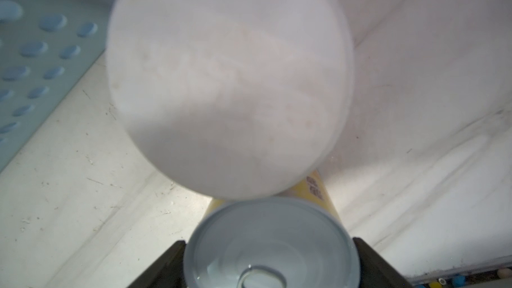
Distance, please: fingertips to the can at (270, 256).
0.6 inches
